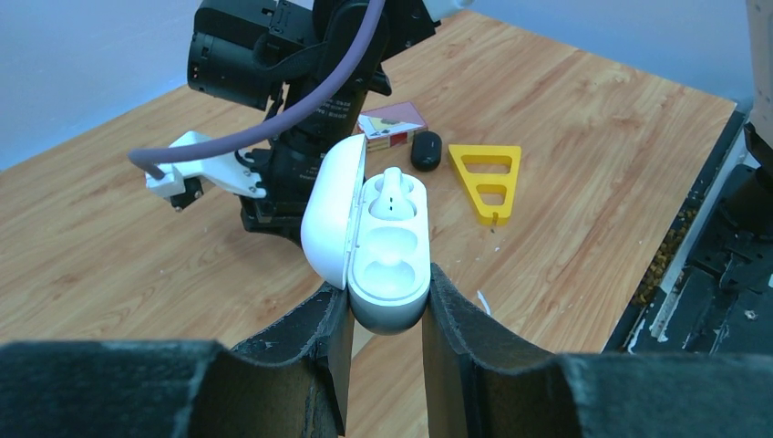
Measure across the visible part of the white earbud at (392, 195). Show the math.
Actual size: about 1.9 cm
Opposite edges: (392, 167), (392, 220)
Size in the image = 220 - 167 = 53 px
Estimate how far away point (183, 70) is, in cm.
64.9
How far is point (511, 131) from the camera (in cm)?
56.6
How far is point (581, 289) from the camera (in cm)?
40.6
